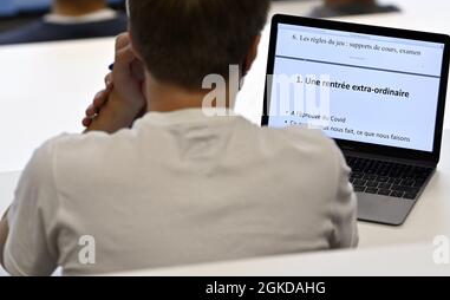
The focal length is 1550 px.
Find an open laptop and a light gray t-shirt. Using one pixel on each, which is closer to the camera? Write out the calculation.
Open laptop: pixel (364, 103), depth ≈ 240.0 cm
Light gray t-shirt: pixel (177, 195), depth ≈ 189.4 cm
Comparison: 189.4 < 240.0
Closer: light gray t-shirt
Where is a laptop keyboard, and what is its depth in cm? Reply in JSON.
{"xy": [387, 177], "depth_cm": 236.7}
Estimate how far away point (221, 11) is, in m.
1.93
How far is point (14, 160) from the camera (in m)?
2.56
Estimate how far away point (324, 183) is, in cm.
193.4
